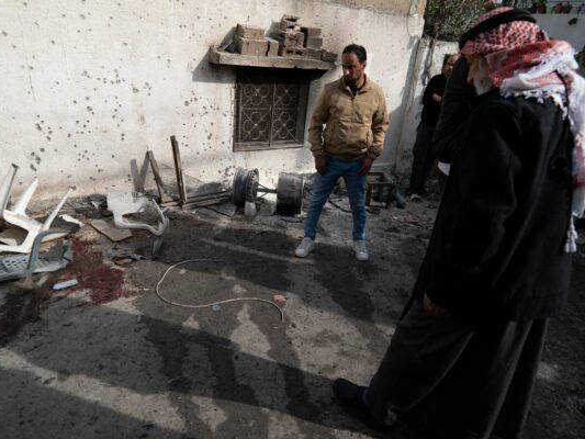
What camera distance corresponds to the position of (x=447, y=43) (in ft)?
23.4

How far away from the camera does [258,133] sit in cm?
613

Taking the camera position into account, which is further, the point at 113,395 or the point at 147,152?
the point at 147,152

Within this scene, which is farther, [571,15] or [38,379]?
[571,15]

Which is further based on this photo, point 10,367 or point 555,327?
point 555,327

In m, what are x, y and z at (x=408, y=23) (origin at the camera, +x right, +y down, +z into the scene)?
(2.03, -3.42, 6.72)

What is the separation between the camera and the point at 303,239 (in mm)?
4592

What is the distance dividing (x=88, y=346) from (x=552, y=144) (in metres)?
3.17

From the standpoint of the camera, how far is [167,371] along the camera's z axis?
276 centimetres

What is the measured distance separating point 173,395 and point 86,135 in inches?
143

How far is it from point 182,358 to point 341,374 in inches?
47.0

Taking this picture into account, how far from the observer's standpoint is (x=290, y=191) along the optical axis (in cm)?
537

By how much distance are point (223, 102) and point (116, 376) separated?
4.03 m

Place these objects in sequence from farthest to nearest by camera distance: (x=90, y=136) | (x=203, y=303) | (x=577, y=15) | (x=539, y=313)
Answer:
(x=577, y=15), (x=90, y=136), (x=203, y=303), (x=539, y=313)

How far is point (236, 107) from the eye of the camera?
5763mm

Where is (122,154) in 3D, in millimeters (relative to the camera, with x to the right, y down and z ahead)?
(-2258, -868, 5184)

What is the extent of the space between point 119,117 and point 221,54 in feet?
5.05

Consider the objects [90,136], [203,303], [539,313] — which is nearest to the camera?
[539,313]

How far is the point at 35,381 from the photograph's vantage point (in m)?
2.60

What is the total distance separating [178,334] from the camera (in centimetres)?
314

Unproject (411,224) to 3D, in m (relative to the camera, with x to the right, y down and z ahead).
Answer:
(1.80, 0.07, 5.82)

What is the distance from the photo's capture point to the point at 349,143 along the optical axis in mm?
3929

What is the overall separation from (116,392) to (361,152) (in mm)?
3010
